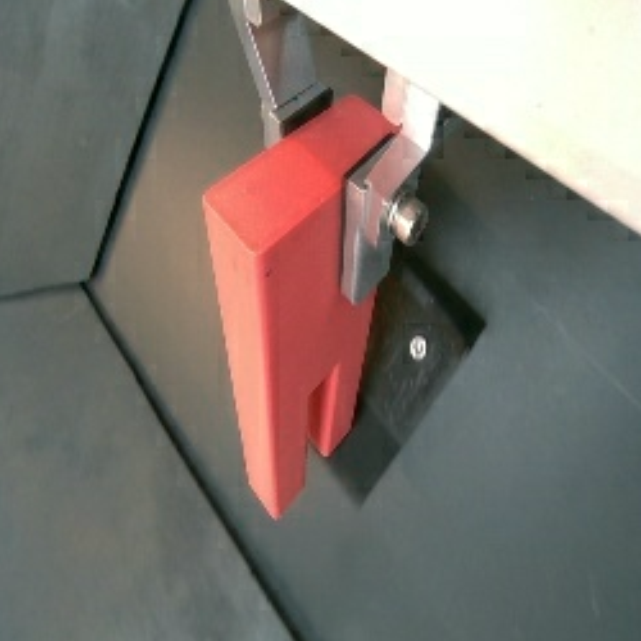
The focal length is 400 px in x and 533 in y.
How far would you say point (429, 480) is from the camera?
0.840 ft

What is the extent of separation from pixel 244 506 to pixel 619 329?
0.271 metres

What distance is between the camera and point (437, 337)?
202mm

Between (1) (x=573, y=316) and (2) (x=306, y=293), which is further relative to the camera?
(1) (x=573, y=316)

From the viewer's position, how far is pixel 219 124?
1.018 ft

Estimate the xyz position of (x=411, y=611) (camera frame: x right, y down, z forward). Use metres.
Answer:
(0.061, 0.147, 0.268)

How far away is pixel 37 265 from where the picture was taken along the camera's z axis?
37.5 cm

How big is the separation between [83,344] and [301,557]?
252 mm

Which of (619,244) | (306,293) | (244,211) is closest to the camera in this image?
(244,211)

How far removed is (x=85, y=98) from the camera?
1.061 ft

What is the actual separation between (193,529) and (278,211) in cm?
27.4

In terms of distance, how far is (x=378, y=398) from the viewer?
25.5 cm

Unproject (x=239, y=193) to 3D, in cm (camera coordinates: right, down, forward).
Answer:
(-2.4, -2.8, 11.6)

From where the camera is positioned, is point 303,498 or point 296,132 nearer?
point 296,132

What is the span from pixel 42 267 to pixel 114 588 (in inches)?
9.19

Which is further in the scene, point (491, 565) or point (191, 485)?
point (191, 485)

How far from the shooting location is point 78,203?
35.7 cm

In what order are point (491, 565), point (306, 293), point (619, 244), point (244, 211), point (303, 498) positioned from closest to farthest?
point (244, 211) → point (306, 293) → point (619, 244) → point (491, 565) → point (303, 498)

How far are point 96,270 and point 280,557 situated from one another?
0.273 metres

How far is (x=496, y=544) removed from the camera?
24.1 centimetres

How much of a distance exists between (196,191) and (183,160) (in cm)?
2.4

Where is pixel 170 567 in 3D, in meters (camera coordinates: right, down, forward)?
(-0.119, 0.148, 0.312)

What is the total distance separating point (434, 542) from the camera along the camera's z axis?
258mm
